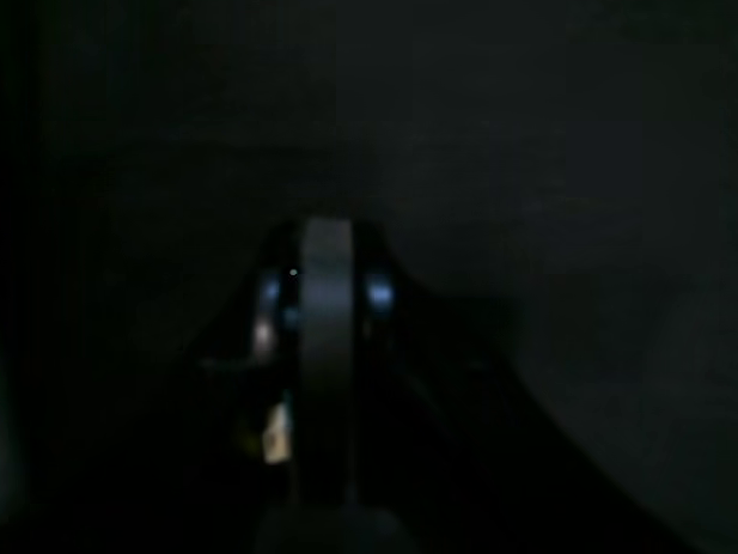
The Euclidean distance from the surface at (370, 116) to the surface at (585, 324) measures 6.1 centimeters.
The depth of the surface at (724, 401) is 13.5 centimeters.
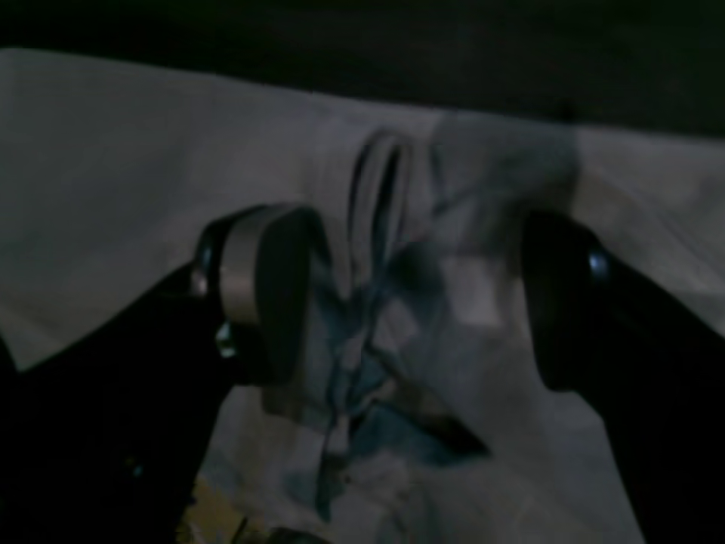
The Euclidean distance from the surface at (678, 43) to the surface at (175, 60) measures 14.8 centimeters.
The depth of the surface at (678, 43) is 9.0 centimeters.
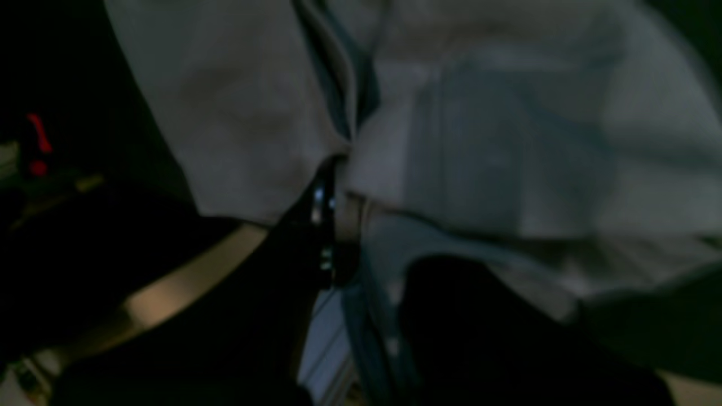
The Euclidean distance from the surface at (685, 17) to the surface at (35, 116) measures 61.3 centimeters.
The depth of the surface at (146, 147) is 31.0 centimeters.
